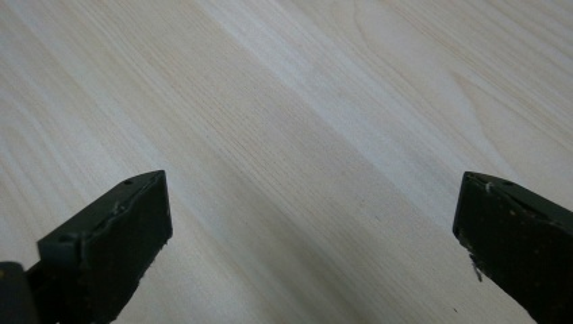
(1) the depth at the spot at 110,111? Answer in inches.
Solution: 6.2 in
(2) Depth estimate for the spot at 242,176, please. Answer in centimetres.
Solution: 14.9 cm
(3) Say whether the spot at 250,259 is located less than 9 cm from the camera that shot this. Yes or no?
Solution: No
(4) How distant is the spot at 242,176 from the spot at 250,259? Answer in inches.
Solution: 1.6 in
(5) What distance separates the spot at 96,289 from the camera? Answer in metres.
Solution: 0.061 m
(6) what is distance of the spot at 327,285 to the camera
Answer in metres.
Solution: 0.135 m
